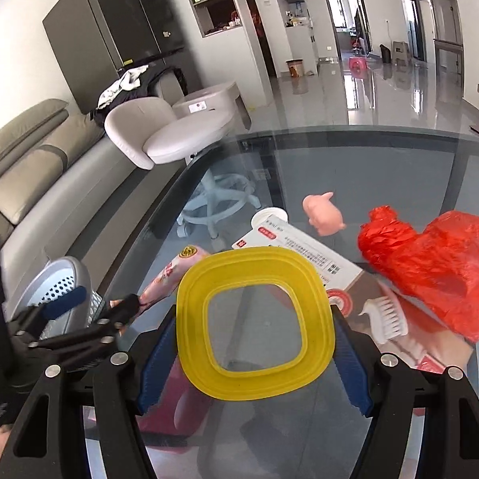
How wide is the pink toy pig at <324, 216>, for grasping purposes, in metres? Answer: Approximately 0.030 metres.
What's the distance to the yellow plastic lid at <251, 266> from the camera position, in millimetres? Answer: That's 122 millimetres.
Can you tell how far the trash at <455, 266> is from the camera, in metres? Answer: 0.109 metres or so.
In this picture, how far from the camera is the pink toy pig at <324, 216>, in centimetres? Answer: Maybe 22.7 centimetres.
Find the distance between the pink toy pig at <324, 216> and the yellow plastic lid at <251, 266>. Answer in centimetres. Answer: The distance is about 13.3 centimetres.
